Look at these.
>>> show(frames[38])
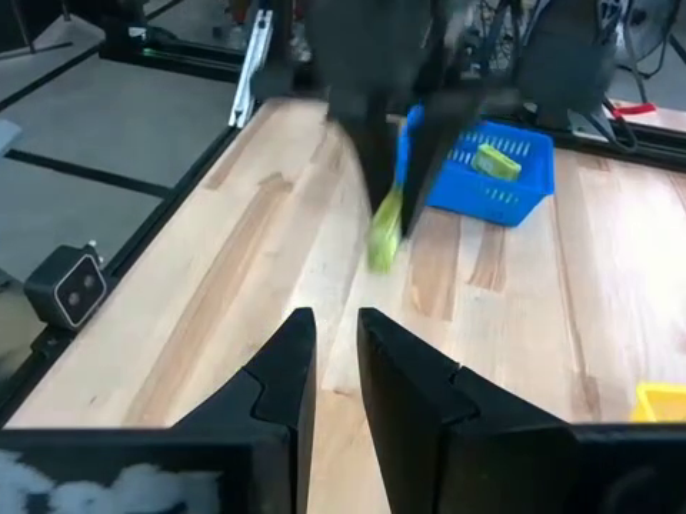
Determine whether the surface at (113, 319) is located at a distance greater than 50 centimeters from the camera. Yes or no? No
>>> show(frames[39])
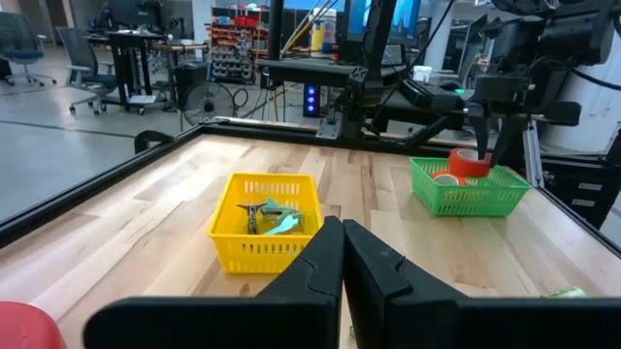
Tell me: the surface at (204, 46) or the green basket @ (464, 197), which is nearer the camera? green basket @ (464, 197)
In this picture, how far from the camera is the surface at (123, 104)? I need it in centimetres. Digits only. 336.7
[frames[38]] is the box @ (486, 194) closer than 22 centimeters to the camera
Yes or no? No
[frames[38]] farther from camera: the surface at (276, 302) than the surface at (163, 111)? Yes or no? No
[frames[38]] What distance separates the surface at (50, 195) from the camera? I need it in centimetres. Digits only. 165.4
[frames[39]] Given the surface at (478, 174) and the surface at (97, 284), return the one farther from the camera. surface at (478, 174)
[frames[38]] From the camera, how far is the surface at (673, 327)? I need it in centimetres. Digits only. 42.0
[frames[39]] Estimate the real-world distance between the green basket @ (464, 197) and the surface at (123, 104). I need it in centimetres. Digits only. 376.8
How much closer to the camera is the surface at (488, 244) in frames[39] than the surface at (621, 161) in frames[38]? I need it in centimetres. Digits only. 18.2
